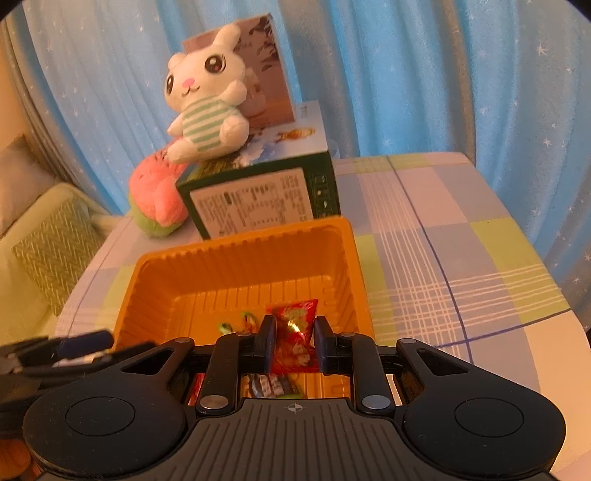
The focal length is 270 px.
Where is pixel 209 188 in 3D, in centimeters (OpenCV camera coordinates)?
(-10.7, -8.5, 32.9)

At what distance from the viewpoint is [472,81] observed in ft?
1.235

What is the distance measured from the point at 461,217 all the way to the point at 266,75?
13.72 inches

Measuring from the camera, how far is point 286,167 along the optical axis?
30.8cm

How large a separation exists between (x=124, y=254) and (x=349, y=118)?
1.711ft

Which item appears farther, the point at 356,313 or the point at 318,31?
the point at 318,31

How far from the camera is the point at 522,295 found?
0.786ft

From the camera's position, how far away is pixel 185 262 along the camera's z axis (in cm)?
31.7

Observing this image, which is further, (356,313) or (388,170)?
(388,170)

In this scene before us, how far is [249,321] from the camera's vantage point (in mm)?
288

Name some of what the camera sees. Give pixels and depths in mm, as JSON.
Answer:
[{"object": "orange tray", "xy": [235, 259], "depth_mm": 312}, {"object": "red snack packet", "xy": [294, 333], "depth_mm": 133}]

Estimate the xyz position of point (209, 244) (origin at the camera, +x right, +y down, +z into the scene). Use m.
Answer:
(-0.098, -0.014, 0.306)

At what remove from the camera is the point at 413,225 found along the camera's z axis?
14.01 inches

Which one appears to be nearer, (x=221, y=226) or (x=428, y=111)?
(x=221, y=226)

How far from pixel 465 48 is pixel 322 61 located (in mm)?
267

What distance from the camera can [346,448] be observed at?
0.043 metres

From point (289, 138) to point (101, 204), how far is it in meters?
1.260

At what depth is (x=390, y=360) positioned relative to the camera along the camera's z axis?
0.086 m
